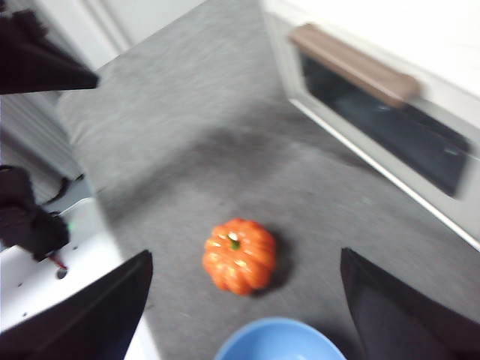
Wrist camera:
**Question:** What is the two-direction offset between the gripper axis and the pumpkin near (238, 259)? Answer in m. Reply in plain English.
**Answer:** In gripper coordinates, pointing the fingers straight at the pumpkin near (238, 259) calls for a shift of 0.008m left and 0.141m down.

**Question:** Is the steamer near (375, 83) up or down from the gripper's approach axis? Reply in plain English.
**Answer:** For pointing at the steamer near (375, 83), the required vertical shift in gripper coordinates is up.

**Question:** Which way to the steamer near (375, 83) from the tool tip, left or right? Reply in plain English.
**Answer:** The steamer near (375, 83) lies to the gripper's right.

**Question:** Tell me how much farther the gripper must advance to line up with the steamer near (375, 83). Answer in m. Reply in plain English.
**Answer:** The approach-axis offset between the TCP and the steamer near (375, 83) is 0.160m.

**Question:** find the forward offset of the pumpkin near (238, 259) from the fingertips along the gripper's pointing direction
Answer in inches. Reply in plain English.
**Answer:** Along where the gripper points, the separation between its tips and the pumpkin near (238, 259) is 8.1in.

